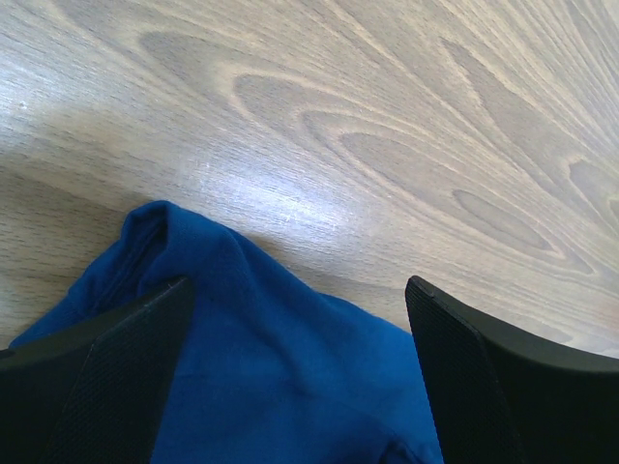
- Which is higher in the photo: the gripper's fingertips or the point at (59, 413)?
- the gripper's fingertips
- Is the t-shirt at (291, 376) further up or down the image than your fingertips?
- down
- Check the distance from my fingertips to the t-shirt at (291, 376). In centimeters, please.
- 6.9 centimetres
